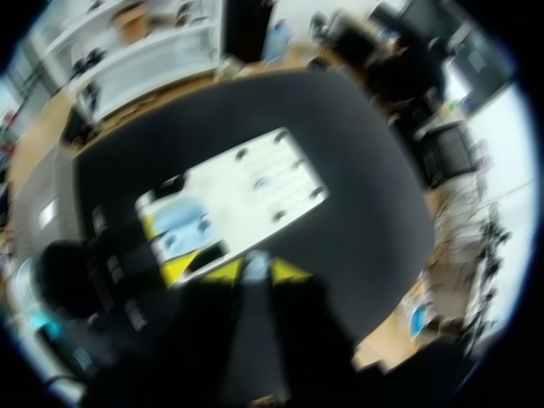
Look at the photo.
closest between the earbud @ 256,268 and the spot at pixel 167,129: the earbud @ 256,268
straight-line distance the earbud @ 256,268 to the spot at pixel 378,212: 34.6 centimetres
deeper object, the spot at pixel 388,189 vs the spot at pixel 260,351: the spot at pixel 388,189
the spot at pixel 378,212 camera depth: 33.3 centimetres
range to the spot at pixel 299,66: 147.1 centimetres
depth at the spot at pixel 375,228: 32.2 centimetres
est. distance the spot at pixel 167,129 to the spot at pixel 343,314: 49.6 centimetres
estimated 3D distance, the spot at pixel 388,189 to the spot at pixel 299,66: 174.9 centimetres
